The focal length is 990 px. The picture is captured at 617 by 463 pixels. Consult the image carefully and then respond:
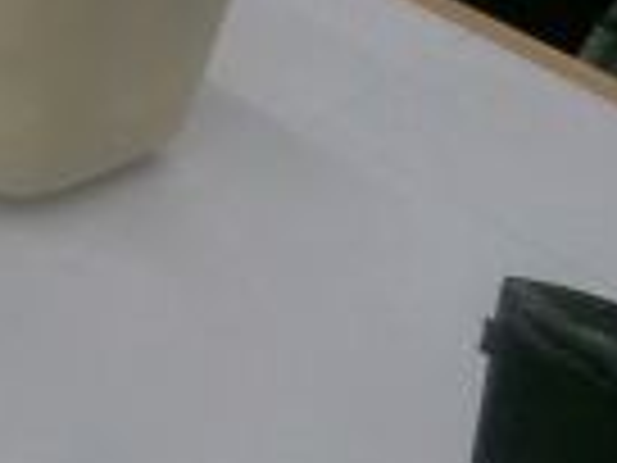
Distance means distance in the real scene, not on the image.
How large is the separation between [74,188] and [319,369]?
0.261 ft

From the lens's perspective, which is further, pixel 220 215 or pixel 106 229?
pixel 220 215

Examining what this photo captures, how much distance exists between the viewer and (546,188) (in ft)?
1.165

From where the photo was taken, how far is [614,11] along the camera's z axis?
1.659 m

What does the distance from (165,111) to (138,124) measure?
1.1 cm

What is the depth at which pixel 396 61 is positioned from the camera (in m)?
0.406

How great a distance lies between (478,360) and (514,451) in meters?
0.158

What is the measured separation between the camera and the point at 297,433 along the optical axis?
21.1 centimetres

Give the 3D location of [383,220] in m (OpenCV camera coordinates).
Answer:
(0.020, -0.003, 0.300)

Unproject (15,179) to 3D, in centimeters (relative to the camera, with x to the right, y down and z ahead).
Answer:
(-6.9, -1.3, 22.6)

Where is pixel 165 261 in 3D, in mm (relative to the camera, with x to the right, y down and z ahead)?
(-35, 7, 243)

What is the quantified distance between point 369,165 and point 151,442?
155mm

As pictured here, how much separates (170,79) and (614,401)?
0.179m

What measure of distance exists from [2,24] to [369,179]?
0.143m

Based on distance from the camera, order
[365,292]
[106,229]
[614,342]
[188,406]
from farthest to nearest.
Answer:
1. [365,292]
2. [106,229]
3. [188,406]
4. [614,342]

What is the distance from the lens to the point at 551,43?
1.731m

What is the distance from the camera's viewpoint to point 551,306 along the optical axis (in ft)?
0.332

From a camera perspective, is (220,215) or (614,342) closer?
(614,342)

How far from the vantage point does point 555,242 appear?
0.327 m

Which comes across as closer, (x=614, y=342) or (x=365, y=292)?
(x=614, y=342)

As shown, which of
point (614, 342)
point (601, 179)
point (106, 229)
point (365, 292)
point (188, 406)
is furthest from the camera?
point (601, 179)

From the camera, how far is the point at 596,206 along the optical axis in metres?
0.357

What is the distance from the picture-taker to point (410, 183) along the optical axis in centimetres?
32.6
